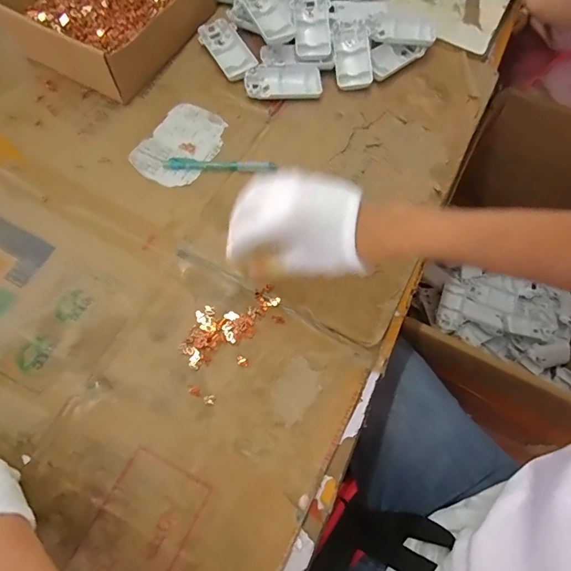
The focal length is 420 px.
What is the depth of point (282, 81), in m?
0.53
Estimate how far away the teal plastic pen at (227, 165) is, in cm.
48.9
